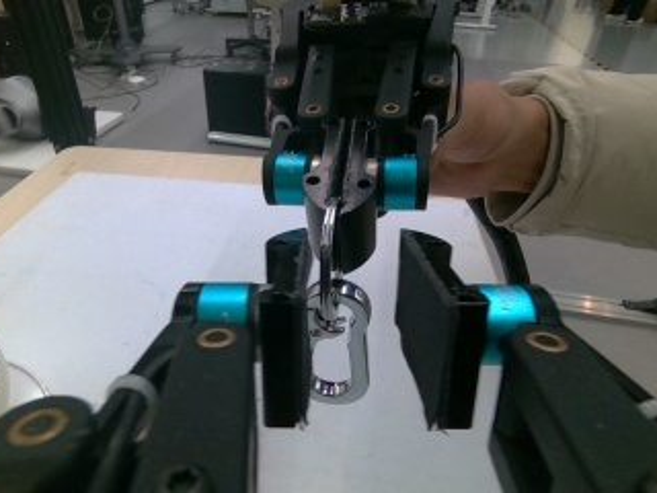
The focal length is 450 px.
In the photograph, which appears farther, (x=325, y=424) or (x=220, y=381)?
(x=325, y=424)

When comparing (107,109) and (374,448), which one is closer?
(374,448)

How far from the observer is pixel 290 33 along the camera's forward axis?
17.4cm

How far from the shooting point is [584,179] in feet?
0.821

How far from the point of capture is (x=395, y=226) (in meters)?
0.499

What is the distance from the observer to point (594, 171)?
249 millimetres

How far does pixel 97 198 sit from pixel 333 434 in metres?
0.395

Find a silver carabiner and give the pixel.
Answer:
(339, 356)

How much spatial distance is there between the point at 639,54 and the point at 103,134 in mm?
3616

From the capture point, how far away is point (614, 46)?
11.268ft

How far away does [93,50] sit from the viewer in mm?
3027

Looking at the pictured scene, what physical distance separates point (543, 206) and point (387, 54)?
14.1 cm

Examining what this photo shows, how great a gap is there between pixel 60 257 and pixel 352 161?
1.250ft

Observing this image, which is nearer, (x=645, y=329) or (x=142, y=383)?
(x=142, y=383)

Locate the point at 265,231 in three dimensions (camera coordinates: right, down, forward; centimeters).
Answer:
(-6.8, -1.7, 47.7)

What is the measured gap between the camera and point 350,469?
0.276 metres

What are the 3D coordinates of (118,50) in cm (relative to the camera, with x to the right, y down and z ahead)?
(-147.8, -137.6, 305.2)

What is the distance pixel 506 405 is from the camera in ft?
0.248
